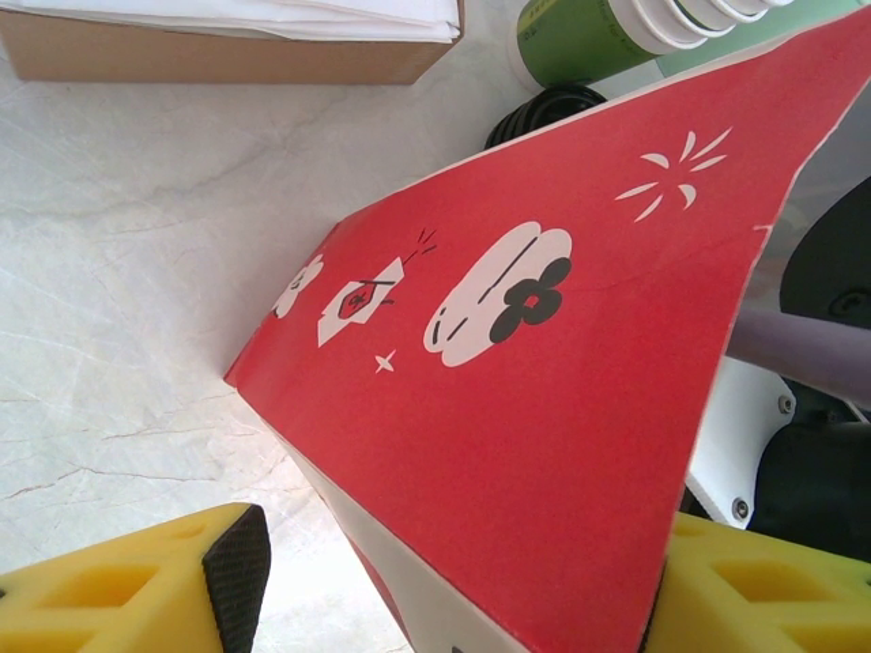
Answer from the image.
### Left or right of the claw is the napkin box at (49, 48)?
Left

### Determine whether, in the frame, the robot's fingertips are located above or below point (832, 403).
Below

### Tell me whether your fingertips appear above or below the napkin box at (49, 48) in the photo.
Below

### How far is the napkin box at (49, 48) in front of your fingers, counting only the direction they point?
6.9 in

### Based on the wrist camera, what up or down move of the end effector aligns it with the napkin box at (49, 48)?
Up 3.2 in

